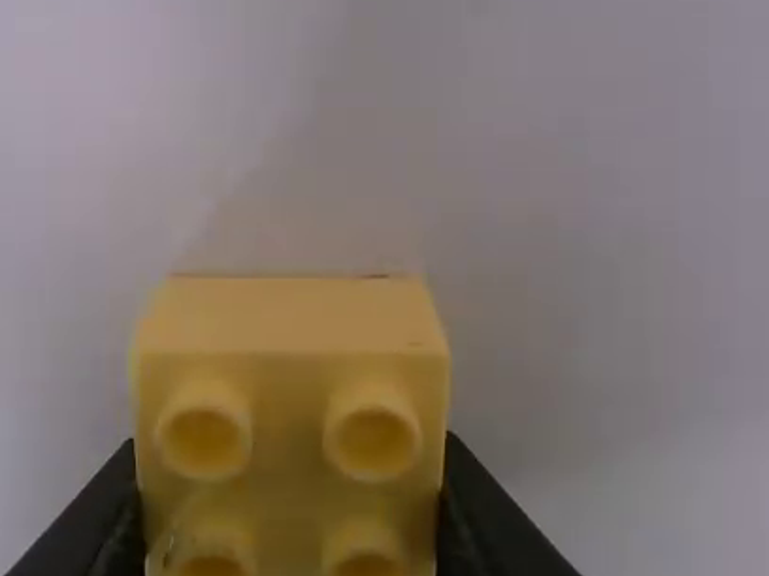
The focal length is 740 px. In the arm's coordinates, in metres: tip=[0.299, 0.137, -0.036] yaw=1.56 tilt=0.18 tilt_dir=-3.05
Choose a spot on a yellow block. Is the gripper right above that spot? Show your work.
Yellow block: pixel (291, 501)
Going straight down, the gripper lands at: (294, 477)
Offset right in the picture ≈ 0.000 m
Offset up in the picture ≈ 0.009 m, after correcting for the viewing angle (in raw pixels, the point is below the landing spot)
Picture right, in the arm's axes = (cos(yaw), sin(yaw)) = (cos(1.56), sin(1.56)) = (0.011, 1.000)
Picture up, in the arm's axes = (-sin(yaw), cos(yaw)) = (-1.000, 0.011)
Move = offset right × picture right + offset up × picture up = 0.000 × (0.011, 1.000) + 0.009 × (-1.000, 0.011) = (-0.009, 0.000) m
Goal = tip + move = (0.299, 0.137) + (-0.009, 0.000) = (0.290, 0.137) m
Length of the move = √((-0.009)² + 0.000²) = 0.009 m
Lined up (within 0.02 m)? 0.009 < 0.02, so yes
